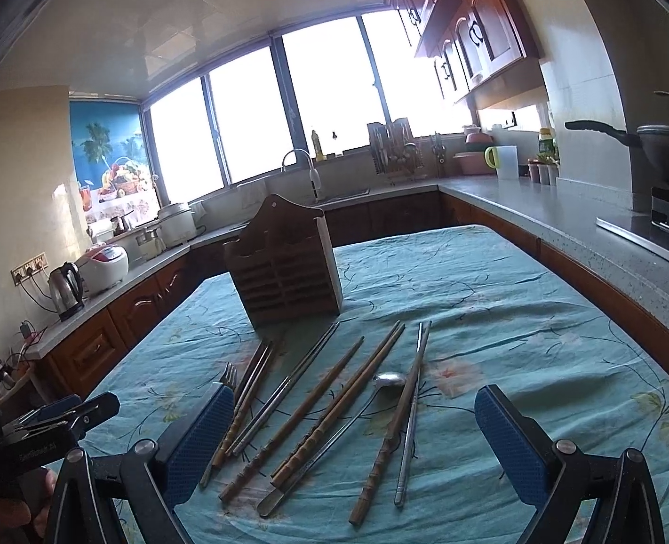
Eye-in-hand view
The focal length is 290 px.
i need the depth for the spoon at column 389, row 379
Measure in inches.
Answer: 9.5
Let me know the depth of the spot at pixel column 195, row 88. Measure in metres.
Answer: 1.900
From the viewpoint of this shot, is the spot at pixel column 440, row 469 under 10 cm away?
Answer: no
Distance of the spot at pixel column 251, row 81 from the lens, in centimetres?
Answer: 186.7
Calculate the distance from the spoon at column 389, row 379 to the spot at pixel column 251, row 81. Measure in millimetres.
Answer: 2401
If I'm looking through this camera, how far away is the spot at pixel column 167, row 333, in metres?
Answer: 0.499
